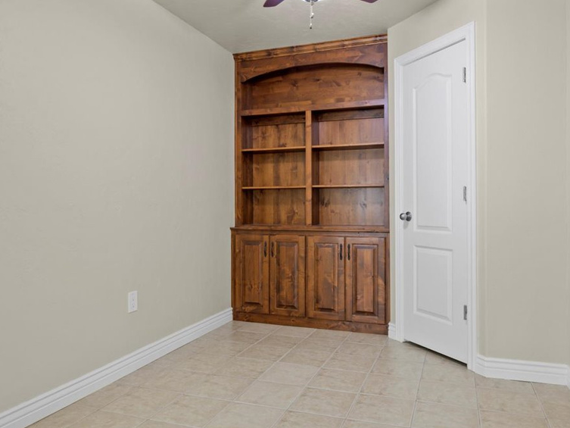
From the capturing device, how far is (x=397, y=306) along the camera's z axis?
11.9 ft

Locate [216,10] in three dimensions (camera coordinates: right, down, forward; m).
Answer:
(-0.52, -1.53, 3.33)

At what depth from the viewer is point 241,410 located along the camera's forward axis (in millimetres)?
2397

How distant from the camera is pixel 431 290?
3.30 m

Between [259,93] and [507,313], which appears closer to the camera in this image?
[507,313]

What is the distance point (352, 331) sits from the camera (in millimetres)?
3884

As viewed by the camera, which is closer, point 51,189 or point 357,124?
point 51,189

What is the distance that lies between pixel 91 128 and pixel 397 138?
2.27 meters

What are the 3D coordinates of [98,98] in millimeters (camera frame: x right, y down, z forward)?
(-1135, -705, 2715)

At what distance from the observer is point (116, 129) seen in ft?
9.40

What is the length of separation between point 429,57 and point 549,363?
87.9 inches

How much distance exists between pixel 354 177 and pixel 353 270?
90 cm

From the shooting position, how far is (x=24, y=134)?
88.4 inches

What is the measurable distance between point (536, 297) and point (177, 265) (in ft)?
8.26

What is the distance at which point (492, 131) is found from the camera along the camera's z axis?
2813 mm

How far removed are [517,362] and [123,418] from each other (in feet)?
7.67

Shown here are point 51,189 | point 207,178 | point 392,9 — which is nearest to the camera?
point 51,189

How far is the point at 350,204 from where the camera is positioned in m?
4.23

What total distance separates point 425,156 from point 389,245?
83 centimetres

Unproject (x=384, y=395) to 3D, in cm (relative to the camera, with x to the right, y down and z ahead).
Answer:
(57, 105, 257)

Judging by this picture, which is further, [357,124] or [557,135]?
[357,124]

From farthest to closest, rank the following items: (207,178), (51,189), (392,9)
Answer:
(207,178)
(392,9)
(51,189)

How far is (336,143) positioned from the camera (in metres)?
4.24
